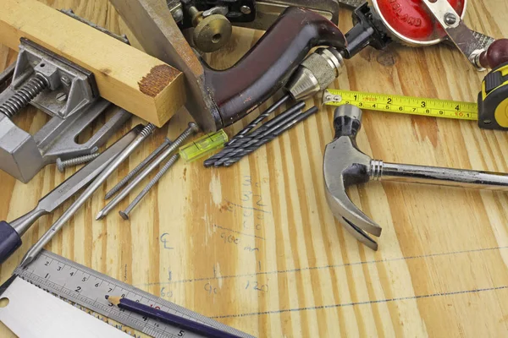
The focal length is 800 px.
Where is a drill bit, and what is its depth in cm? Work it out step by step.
Pixel: (253, 134)
Edges: (205, 165), (304, 102)
Apparent size = sqrt((304 - 205)**2 + (165 - 102)**2) = 117 px
True size ~ 9.3 cm
Distance = focal length * true size / apparent size = 800 * 9.3 / 117 = 63.6 cm
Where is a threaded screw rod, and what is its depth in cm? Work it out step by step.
Pixel: (85, 194)
Edges: (19, 265), (151, 125)
Apparent size = sqrt((151 - 19)**2 + (265 - 125)**2) = 192 px
True size ~ 14.5 cm
Distance = focal length * true size / apparent size = 800 * 14.5 / 192 = 60.4 cm
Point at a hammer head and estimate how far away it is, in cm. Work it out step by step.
Pixel: (348, 174)
Edges: (339, 106), (356, 238)
Apparent size = sqrt((356 - 339)**2 + (238 - 106)**2) = 133 px
True size ~ 9.9 cm
Distance = focal length * true size / apparent size = 800 * 9.9 / 133 = 59.5 cm
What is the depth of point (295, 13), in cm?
64.3
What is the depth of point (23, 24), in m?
0.64
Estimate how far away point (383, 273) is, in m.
0.58
